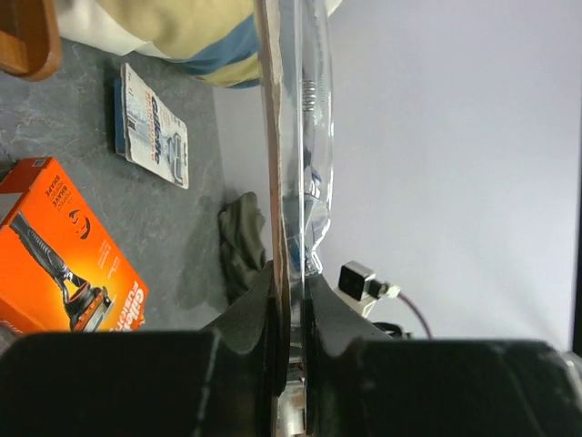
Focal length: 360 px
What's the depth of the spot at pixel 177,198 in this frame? I'd say 552 mm.
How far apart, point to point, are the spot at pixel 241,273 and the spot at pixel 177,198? Roughly 287 mm.
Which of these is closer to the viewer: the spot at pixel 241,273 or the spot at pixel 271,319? The spot at pixel 271,319 is closest.
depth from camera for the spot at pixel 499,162 About 915 mm.
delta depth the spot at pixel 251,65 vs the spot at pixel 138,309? 224 mm behind.
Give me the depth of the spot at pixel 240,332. 74 mm or so.
